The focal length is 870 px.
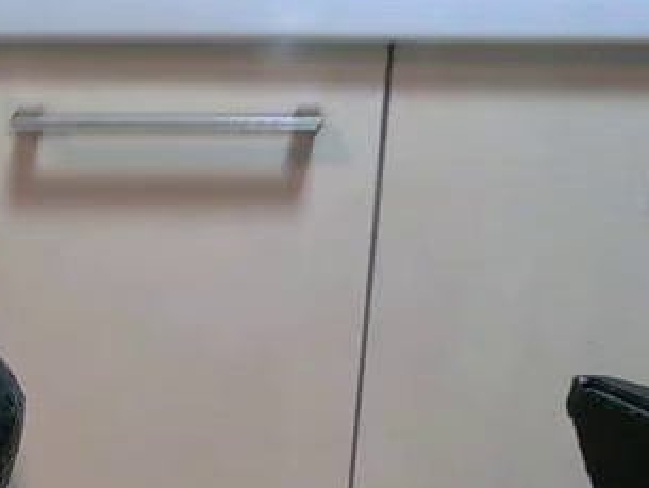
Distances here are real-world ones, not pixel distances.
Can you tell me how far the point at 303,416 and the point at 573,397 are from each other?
0.573 m

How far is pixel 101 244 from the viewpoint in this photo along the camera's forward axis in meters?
0.593

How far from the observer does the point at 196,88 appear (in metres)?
0.554

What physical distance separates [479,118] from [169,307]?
249mm

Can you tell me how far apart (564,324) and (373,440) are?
16.8 centimetres

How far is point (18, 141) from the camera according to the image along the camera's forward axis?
55.8 centimetres

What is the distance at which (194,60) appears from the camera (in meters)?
0.548

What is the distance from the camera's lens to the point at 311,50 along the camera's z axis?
0.553 m

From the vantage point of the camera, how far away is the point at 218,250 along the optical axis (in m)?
0.603

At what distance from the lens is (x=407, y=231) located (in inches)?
23.93

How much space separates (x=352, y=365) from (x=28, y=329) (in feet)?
0.795

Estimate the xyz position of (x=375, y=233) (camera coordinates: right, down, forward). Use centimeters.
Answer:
(3.4, -0.5, 60.8)

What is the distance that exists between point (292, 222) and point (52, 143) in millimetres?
170

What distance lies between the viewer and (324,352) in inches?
25.35

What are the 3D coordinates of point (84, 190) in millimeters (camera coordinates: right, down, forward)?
(-163, -35, 575)

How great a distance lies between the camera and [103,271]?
0.601m

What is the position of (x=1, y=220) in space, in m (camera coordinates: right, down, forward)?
(-0.223, -0.015, 0.579)

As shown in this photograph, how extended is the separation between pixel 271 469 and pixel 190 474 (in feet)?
0.216
